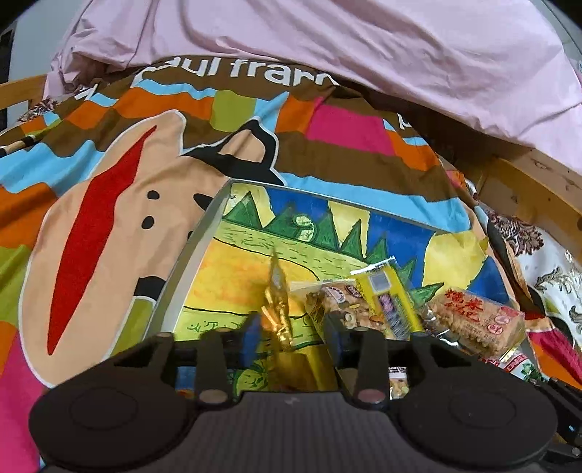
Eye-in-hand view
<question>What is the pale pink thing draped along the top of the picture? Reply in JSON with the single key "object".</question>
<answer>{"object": "cloth"}</answer>
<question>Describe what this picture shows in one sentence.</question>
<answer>A black gripper is in front of a tray with a colorful painted landscape, which holds a few packaged items and sits on a brightly patterned fabric with a pale pink cloth behind it.</answer>
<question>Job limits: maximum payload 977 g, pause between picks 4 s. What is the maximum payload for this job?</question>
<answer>977 g</answer>
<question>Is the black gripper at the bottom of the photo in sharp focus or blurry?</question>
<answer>Somewhat blurry</answer>
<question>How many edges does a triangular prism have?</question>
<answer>Nine</answer>
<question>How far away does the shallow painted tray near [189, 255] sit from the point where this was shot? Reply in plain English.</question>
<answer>The range from the camera to the shallow painted tray near [189, 255] is 22.2 cm.</answer>
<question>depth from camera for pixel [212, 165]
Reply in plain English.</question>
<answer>The distance between the lens and pixel [212, 165] is 29.7 cm.</answer>
